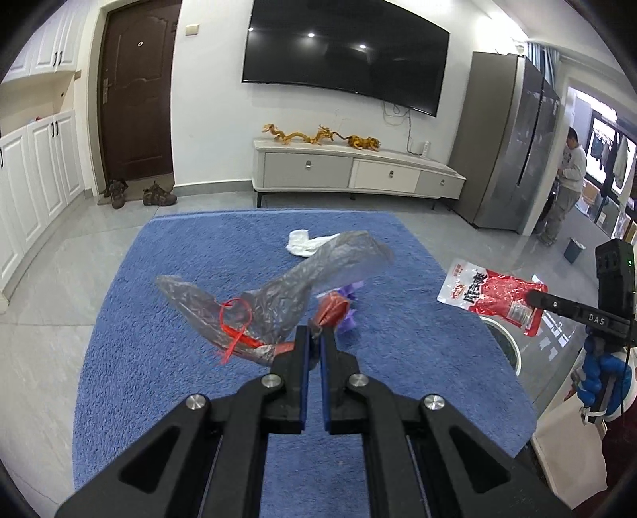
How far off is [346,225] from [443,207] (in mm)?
2024

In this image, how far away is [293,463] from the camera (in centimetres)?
17.5

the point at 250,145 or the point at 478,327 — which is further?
the point at 250,145

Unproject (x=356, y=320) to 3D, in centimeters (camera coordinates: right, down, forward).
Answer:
(5.7, 6.9, 32.5)

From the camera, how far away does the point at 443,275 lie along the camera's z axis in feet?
1.416

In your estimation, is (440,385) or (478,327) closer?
(440,385)

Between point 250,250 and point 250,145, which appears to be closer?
point 250,250

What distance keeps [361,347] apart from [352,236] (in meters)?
0.185

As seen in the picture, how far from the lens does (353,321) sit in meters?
0.319

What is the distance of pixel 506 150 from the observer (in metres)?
1.369

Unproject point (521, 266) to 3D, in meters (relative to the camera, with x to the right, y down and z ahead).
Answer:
(1.727, -0.024, 1.504)

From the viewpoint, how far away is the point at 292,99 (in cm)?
136.9

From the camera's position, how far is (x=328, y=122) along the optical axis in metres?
1.539

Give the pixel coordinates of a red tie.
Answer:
[247,339]

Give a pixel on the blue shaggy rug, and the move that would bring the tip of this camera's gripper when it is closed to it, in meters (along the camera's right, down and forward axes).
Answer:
(159, 359), offset (-0.182, 0.071, 0.101)

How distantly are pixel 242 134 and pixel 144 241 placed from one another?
1384 millimetres

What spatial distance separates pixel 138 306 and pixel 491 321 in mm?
907

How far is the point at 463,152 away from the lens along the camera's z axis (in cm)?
180.5

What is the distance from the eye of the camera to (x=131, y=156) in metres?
1.681
